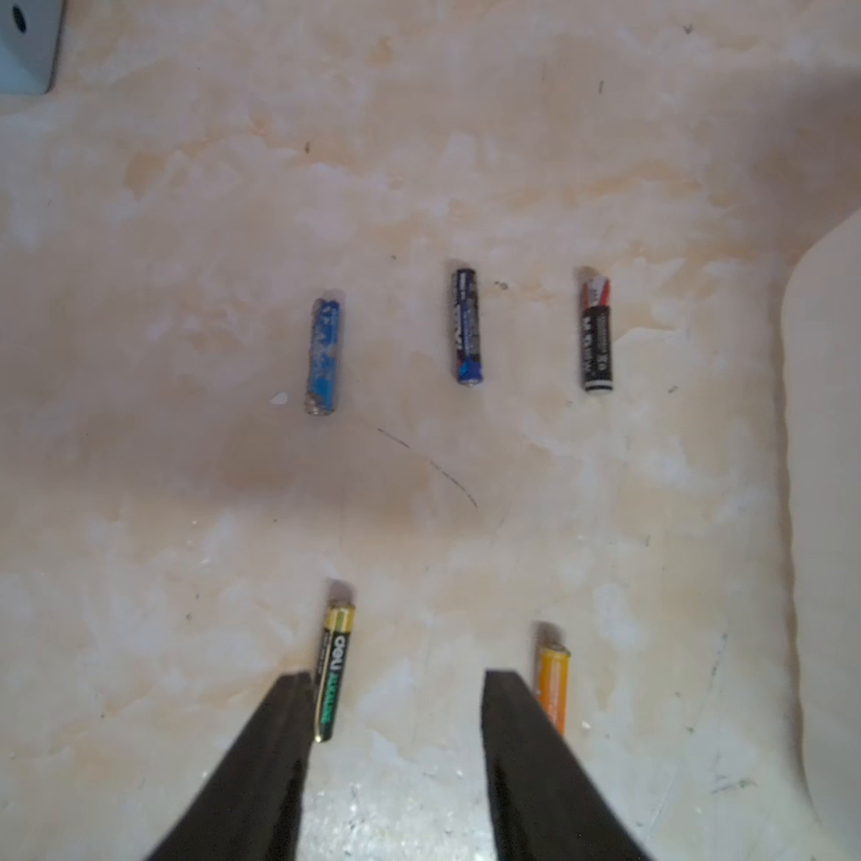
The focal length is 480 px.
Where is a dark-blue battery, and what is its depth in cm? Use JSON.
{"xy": [466, 279], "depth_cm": 19.1}
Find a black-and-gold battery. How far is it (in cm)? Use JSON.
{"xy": [341, 611], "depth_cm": 17.7}
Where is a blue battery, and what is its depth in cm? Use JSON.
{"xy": [326, 318], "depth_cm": 18.9}
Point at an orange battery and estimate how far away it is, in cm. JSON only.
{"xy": [552, 674], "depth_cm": 17.1}
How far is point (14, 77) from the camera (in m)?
0.201
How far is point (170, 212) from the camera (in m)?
0.206
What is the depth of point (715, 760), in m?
0.174
